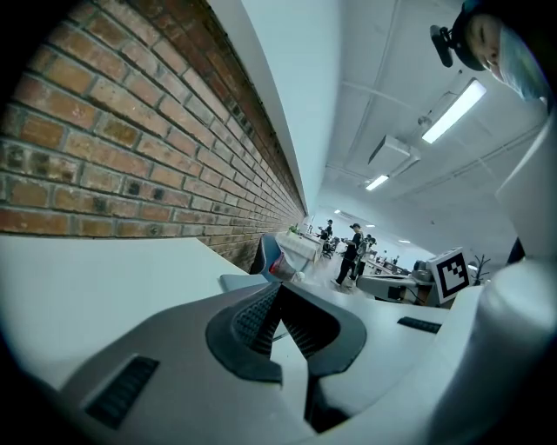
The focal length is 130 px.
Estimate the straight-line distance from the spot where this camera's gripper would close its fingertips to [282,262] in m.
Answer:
1.966

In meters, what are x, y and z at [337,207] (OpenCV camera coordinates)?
(2.195, -0.426, 4.732)

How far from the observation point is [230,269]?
1.402ft

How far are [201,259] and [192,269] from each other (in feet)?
0.242

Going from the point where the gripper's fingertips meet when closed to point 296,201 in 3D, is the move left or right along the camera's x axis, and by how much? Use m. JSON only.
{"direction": "right", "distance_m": 0.302}

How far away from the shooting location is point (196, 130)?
1.134ft

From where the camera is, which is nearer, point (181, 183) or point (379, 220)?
point (181, 183)

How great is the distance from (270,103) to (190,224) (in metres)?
0.631

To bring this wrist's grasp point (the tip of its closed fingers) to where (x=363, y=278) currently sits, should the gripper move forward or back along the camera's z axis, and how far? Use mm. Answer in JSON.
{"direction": "forward", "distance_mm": 98}

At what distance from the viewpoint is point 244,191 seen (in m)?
0.764

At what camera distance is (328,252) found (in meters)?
5.132

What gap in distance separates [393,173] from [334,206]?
2551mm

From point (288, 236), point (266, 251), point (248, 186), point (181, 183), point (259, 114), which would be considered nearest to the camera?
point (181, 183)

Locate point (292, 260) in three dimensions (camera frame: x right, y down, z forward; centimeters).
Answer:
(20.5, 62.7, 191.0)

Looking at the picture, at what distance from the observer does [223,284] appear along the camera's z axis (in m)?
0.329

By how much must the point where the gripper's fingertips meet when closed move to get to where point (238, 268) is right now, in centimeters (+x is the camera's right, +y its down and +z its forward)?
(-15.6, 13.3, 34.5)

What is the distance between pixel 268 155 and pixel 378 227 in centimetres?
522.9

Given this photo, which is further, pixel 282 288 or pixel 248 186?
pixel 248 186

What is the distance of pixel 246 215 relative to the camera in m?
0.906

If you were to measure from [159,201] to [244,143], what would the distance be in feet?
1.508

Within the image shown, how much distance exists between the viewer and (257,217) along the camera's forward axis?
1.085 meters

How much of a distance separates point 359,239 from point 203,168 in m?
3.530

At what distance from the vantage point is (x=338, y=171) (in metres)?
3.913

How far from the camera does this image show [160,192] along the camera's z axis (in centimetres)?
32.4

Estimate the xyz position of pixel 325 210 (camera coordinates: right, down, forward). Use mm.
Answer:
(1827, -304, 4974)

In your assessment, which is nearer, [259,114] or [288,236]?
[259,114]

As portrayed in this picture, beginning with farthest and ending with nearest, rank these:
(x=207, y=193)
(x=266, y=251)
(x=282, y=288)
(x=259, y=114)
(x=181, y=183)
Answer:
(x=266, y=251) → (x=259, y=114) → (x=207, y=193) → (x=181, y=183) → (x=282, y=288)
